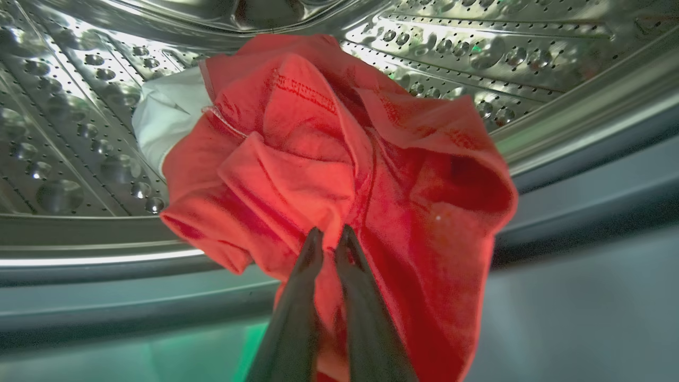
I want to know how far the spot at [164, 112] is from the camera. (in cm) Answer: approx. 19.4 centimeters
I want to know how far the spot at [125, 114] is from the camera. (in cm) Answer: approx. 20.2 centimeters
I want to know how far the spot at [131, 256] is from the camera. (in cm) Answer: approx. 11.7 centimeters
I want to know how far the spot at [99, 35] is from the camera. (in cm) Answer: approx. 20.6 centimeters
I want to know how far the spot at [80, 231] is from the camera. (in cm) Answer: approx. 12.5 centimeters
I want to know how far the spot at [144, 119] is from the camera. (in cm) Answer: approx. 19.6 centimeters
